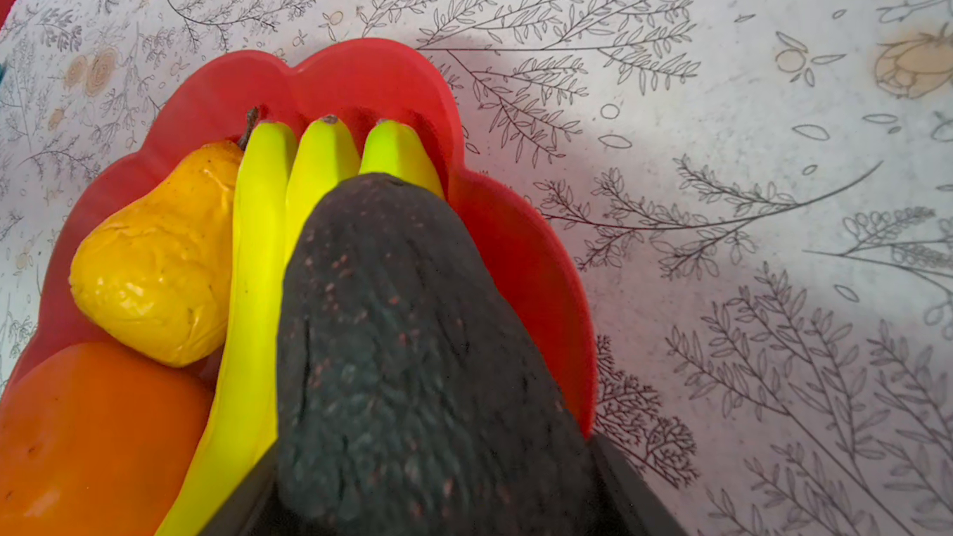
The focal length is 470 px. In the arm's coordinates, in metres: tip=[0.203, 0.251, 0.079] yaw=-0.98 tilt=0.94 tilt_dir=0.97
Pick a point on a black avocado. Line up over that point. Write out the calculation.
Black avocado: at (432, 462)
Where the gripper would land: (444, 467)
Gap right in the image ≈ 0.012 m (measured parallel to the ground, though from here the point appears left of the landing spot)
Gap up in the image ≈ 0.004 m
Image right, in the arm's axes = (cos(yaw), sin(yaw)) = (cos(-0.98), sin(-0.98)) = (0.557, -0.830)
Image up, in the arm's axes = (-sin(yaw), cos(yaw)) = (0.830, 0.557)
Move = gap right * image right + gap up * image up = 0.012 * (0.557, -0.830) + 0.004 * (0.830, 0.557) = (0.010, -0.008) m
Target = tip + move = (0.203, 0.251) + (0.010, -0.008) = (0.213, 0.243) m
Distance to move = sqrt(0.010^2 + (-0.008)^2) = 0.013 m
Lined up before the move (within 0.02 m)? 0.013 < 0.02, so yes
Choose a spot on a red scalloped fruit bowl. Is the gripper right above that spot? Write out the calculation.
Red scalloped fruit bowl: at (367, 81)
Where the gripper would land: (444, 467)
Gap right in the image ≈ -0.042 m
Gap up in the image ≈ 0.110 m
Image right, in the arm's axes = (cos(yaw), sin(yaw)) = (cos(-0.98), sin(-0.98)) = (0.557, -0.830)
Image up, in the arm's axes = (-sin(yaw), cos(yaw)) = (0.830, 0.557)
Move = gap right * image right + gap up * image up = -0.042 * (0.557, -0.830) + 0.110 * (0.830, 0.557) = (0.068, 0.096) m
Target = tip + move = (0.203, 0.251) + (0.068, 0.096) = (0.271, 0.347) m
Distance to move = sqrt(0.068^2 + 0.096^2) = 0.118 m
Lined up (within 0.02 m)? 0.118 >= 0.02, so no
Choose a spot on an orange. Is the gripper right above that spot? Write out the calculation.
Orange: at (86, 450)
Where the gripper would land: (444, 467)
Gap right in the image ≈ -0.135 m
Gap up in the image ≈ -0.004 m
Image right, in the arm's axes = (cos(yaw), sin(yaw)) = (cos(-0.98), sin(-0.98)) = (0.557, -0.830)
Image up, in the arm's axes = (-sin(yaw), cos(yaw)) = (0.830, 0.557)
Move = gap right * image right + gap up * image up = -0.135 * (0.557, -0.830) + (-0.004) * (0.830, 0.557) = (-0.079, 0.110) m
Target = tip + move = (0.203, 0.251) + (-0.079, 0.110) = (0.124, 0.361) m
Distance to move = sqrt((-0.079)^2 + 0.110^2) = 0.135 m
Lined up (within 0.02 m)? 0.135 >= 0.02, so no
